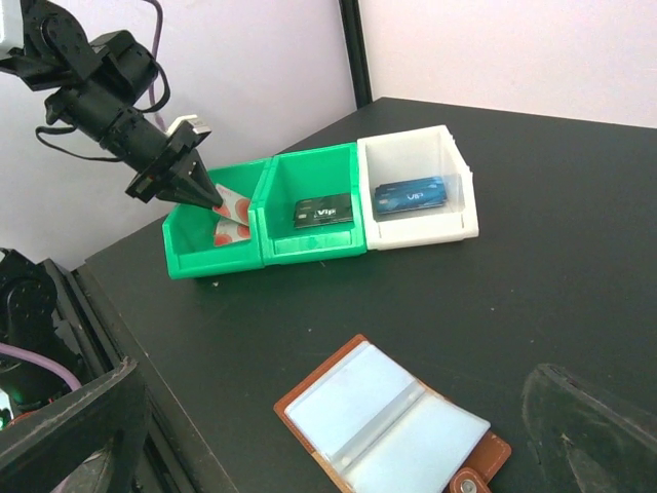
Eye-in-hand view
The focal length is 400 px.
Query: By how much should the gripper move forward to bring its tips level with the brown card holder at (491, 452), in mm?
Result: 114 mm
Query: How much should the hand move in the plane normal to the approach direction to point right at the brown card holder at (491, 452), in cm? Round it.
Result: 11 cm right; 17 cm down
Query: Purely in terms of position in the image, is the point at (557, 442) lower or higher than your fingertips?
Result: lower
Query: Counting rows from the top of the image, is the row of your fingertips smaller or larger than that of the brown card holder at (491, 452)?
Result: smaller
